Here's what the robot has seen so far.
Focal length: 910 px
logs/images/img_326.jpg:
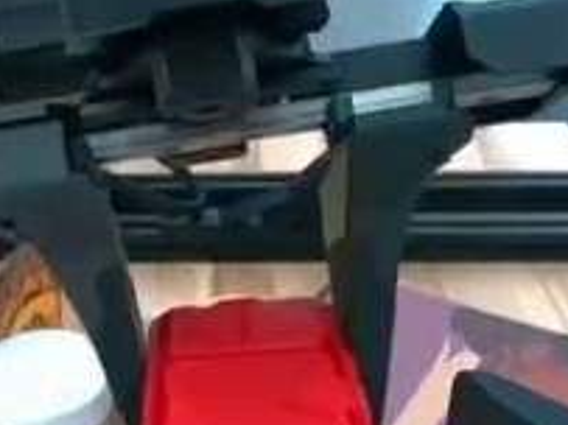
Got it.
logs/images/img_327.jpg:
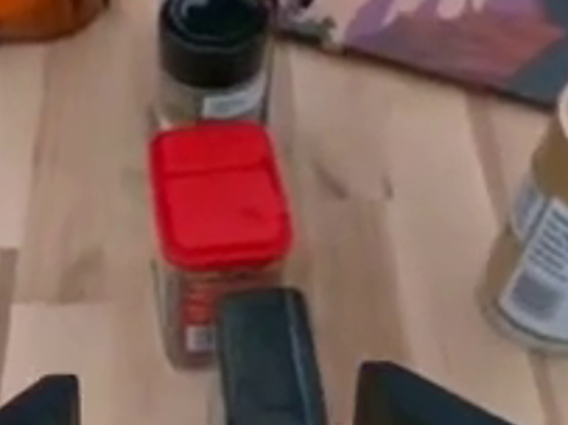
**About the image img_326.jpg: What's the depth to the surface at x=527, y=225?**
about 0.554m

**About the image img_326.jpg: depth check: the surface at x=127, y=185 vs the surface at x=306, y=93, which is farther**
the surface at x=127, y=185

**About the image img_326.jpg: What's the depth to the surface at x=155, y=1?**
about 0.160m

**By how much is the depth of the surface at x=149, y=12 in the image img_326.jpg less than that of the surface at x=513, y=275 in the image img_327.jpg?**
0.220m

